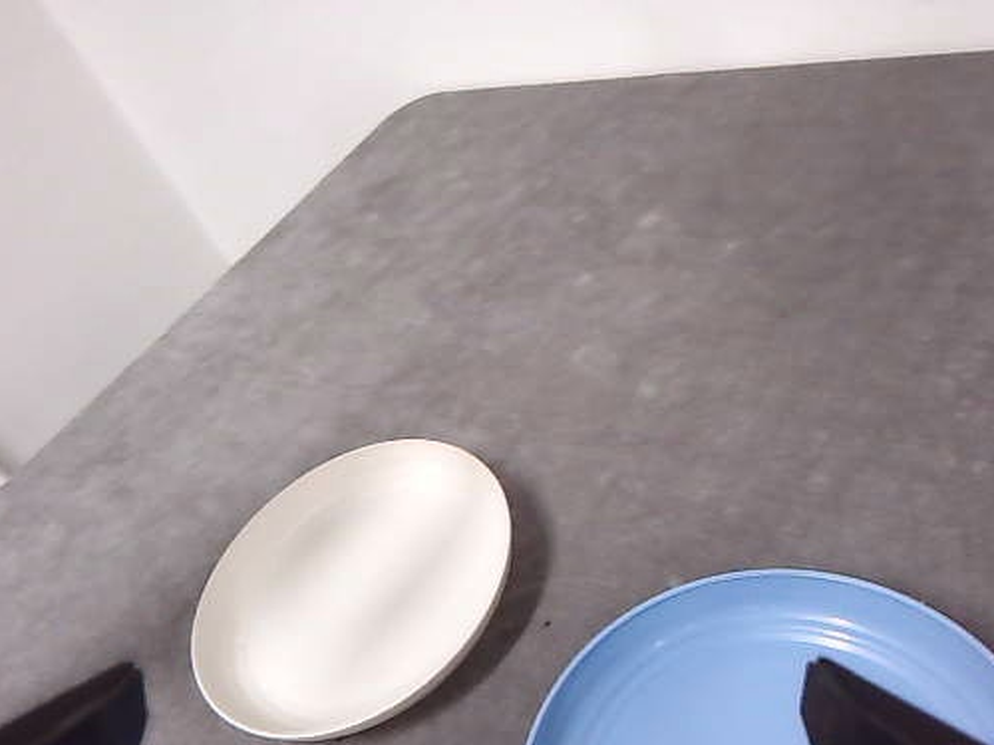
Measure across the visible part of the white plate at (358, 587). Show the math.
Physical span ≈ 19.7 cm
Edges: (227, 718), (482, 463)
Span in the image = √((482 - 227)² + (718 - 463)²) = 361 px
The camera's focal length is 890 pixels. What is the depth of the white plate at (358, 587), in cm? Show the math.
Distance = focal length · physical span / span in the image = 890 · 19.7 / 361 = 48.6 cm
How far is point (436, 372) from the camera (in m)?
0.642
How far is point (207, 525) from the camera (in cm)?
63.0
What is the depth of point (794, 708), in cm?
37.3
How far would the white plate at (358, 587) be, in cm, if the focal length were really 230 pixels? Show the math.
Distance = focal length · physical span / span in the image = 230 · 19.7 / 361 = 12.6 cm
